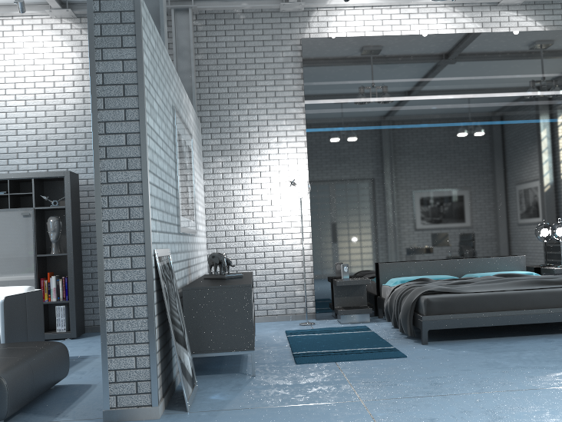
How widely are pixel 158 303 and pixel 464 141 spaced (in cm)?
548

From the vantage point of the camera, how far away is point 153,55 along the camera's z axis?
4510 mm

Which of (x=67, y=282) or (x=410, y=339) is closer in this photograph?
(x=410, y=339)

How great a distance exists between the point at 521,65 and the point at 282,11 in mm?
3103

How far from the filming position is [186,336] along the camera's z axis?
470 centimetres

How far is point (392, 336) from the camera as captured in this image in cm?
666

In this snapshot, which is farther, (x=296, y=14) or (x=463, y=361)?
(x=296, y=14)

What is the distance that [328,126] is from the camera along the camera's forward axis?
27.7 ft

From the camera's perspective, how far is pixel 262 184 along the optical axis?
28.0 ft

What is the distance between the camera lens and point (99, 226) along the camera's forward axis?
3.97m

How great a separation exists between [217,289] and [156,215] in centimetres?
100

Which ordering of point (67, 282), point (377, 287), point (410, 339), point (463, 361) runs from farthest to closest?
point (377, 287) → point (67, 282) → point (410, 339) → point (463, 361)

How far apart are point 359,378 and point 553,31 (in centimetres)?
595

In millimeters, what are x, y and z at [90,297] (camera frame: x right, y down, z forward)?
(-2332, 1062, 8390)

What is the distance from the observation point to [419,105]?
27.9 ft

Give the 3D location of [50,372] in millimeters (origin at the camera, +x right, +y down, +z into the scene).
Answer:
(-1560, 1091, 4641)

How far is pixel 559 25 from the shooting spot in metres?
8.77

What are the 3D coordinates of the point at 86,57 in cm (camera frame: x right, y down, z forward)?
(-241, -190, 853)

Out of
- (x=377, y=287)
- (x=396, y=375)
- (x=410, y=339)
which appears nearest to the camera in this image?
(x=396, y=375)

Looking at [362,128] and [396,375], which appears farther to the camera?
[362,128]

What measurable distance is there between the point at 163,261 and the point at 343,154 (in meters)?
4.45

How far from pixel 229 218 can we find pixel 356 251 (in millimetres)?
1635

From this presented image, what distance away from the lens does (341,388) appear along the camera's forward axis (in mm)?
4454
